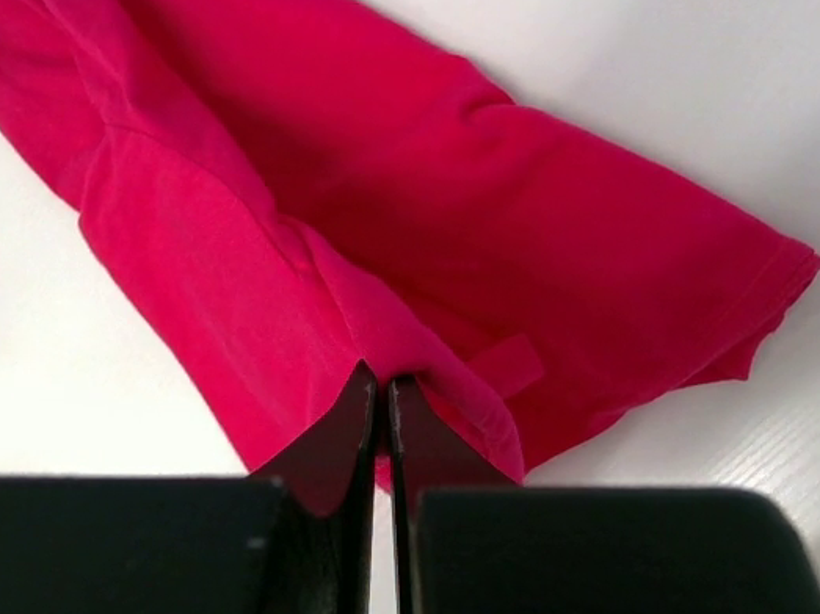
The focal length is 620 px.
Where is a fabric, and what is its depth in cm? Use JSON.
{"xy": [516, 190], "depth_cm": 23.0}
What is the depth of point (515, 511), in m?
0.032
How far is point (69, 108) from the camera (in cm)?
32.5
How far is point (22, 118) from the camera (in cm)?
33.8
